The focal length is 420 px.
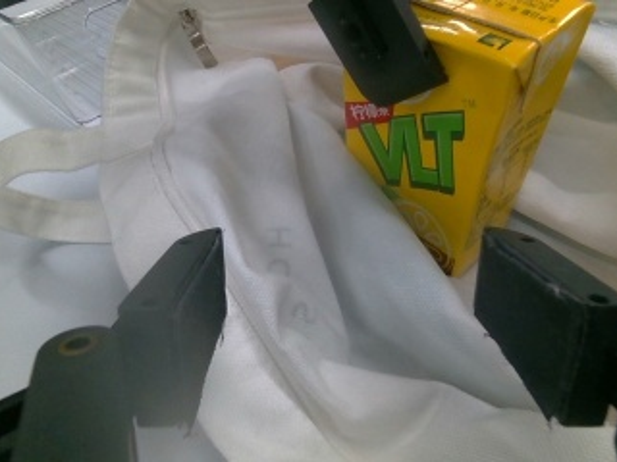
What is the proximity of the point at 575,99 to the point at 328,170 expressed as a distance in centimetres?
9.8

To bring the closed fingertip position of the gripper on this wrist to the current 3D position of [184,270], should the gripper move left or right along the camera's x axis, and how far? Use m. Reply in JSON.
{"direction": "left", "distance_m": 0.034}

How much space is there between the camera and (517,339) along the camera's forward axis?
0.259 ft

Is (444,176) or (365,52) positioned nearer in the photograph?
(365,52)

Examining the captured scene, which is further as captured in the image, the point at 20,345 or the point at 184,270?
the point at 20,345

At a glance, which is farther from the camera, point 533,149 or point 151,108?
point 151,108

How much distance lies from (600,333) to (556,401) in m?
0.014

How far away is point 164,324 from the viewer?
6.7 centimetres

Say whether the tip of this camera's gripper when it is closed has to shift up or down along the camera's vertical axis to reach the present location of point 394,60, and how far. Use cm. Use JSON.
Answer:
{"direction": "up", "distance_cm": 5.4}

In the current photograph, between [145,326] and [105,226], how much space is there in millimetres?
179

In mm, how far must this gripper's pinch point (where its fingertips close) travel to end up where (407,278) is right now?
40

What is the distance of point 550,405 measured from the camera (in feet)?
0.233

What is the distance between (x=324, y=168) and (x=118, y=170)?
8.9 cm

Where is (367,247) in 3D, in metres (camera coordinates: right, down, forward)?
(0.022, 0.006, 0.155)

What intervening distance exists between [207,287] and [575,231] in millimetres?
157

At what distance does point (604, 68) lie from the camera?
13.9cm

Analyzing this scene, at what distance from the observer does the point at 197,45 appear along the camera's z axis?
22.8 centimetres

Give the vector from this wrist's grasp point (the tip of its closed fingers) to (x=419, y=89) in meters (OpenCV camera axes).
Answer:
(0.023, -0.049, 0.014)

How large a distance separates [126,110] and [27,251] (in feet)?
0.322

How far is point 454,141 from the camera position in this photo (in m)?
0.138

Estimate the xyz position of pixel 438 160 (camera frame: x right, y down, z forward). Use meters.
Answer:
(0.046, -0.025, 0.148)

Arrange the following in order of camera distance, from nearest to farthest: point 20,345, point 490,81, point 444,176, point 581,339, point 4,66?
point 581,339
point 490,81
point 444,176
point 20,345
point 4,66

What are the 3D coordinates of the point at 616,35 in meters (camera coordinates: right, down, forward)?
(0.105, -0.067, 0.141)

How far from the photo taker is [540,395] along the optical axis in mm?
73

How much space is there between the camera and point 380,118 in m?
0.161

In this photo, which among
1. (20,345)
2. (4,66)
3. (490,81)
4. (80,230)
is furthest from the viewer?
(4,66)

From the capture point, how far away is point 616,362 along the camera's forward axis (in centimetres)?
6.5
